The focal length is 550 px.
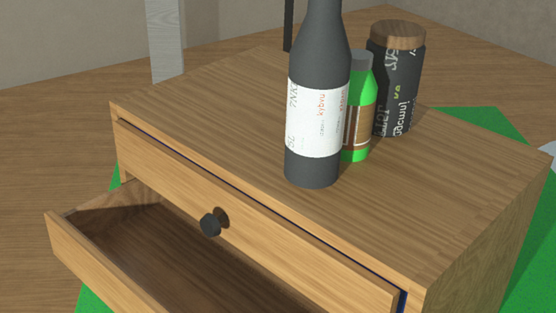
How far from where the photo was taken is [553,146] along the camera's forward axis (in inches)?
74.79

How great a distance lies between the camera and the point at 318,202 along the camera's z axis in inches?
22.07

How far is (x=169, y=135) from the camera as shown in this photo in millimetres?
662

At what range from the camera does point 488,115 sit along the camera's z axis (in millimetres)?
1328

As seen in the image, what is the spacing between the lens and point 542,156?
64.8 cm

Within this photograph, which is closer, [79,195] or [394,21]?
[394,21]

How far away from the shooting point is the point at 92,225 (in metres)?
0.750

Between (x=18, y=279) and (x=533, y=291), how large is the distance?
5.553 ft

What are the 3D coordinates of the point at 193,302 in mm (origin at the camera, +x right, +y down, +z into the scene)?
(-102, 176, 670)

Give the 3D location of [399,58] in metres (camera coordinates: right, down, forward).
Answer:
(0.135, -0.108, 0.612)

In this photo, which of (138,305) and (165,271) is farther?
(165,271)

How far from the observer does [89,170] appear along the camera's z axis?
248.3 cm

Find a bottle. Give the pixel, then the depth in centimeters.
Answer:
(359,107), 58.8 centimeters

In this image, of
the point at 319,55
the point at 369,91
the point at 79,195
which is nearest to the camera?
the point at 319,55

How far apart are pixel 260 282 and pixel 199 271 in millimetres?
82

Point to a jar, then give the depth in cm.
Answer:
(396, 73), 62.2 cm

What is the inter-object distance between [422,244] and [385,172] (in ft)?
0.383

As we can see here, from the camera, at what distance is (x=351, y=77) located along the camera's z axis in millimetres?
580

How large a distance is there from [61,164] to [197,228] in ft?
6.361
